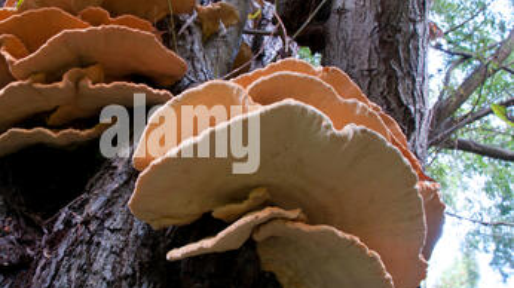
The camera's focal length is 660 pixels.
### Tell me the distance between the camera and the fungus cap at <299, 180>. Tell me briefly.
Close to 56.4 centimeters.

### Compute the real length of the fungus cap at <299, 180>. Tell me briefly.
close to 23.1 centimeters

